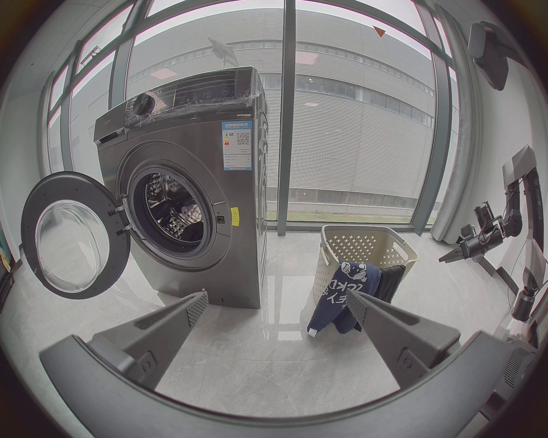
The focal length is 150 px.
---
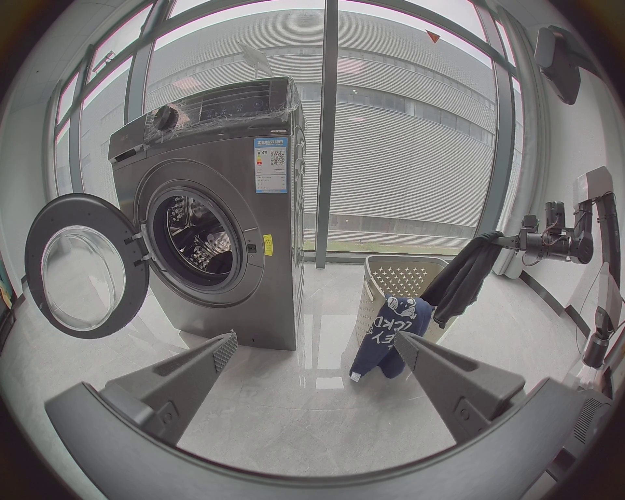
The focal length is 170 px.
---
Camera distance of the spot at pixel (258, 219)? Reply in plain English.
Looks like 0.359 m.
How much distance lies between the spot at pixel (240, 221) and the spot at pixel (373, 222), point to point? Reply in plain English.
They're about 1.032 m apart.
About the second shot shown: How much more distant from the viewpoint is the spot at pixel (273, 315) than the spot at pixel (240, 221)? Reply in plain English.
The spot at pixel (273, 315) is 0.132 m farther back.
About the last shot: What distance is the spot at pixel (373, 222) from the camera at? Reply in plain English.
1.189 m or so.
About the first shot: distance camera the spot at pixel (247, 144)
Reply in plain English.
About 0.299 m from the camera.
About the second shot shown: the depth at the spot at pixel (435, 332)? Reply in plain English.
Looks like 0.493 m.
